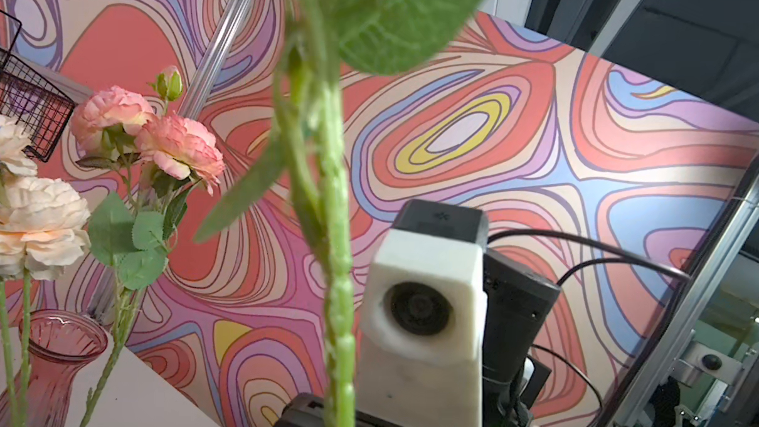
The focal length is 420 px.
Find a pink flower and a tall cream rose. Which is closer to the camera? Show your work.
Pink flower: pixel (174, 140), depth ≈ 34.5 cm
Tall cream rose: pixel (32, 234), depth ≈ 26.0 cm
Depths: 26.0 < 34.5
Closer to the camera: tall cream rose
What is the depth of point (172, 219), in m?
0.352
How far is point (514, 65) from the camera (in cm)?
78.9
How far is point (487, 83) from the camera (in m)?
0.802
